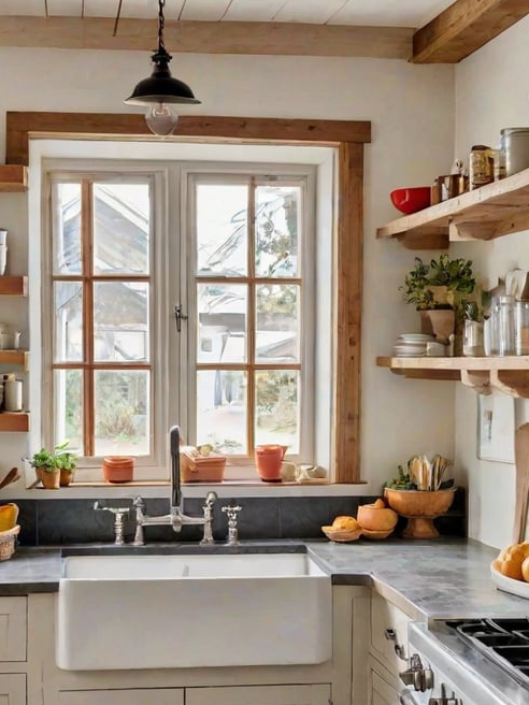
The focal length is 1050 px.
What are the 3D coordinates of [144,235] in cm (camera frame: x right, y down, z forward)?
(-44, -43, 389)

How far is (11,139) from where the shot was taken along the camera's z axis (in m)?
3.53

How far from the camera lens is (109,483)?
12.0ft

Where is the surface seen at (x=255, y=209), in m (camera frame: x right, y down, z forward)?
(-0.03, -0.54, 3.94)

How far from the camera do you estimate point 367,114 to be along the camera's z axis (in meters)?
3.72

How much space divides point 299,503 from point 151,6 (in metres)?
1.73

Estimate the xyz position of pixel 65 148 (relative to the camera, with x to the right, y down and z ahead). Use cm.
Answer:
(-70, -72, 372)

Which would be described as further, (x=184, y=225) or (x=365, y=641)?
(x=184, y=225)

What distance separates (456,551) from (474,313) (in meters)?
0.79

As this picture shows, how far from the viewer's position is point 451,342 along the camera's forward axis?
139 inches

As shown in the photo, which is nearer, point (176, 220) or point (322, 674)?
point (322, 674)

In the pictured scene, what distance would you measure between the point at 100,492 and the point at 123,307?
706mm

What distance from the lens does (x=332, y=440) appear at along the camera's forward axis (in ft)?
12.2

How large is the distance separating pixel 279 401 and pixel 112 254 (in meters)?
0.82

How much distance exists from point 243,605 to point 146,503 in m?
0.76

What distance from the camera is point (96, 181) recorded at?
3.87 m

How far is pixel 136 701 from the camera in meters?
2.92

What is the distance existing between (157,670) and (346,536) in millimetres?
855

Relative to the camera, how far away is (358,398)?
12.2 feet

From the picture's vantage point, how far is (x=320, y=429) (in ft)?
12.6

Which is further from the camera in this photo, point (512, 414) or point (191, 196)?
point (191, 196)
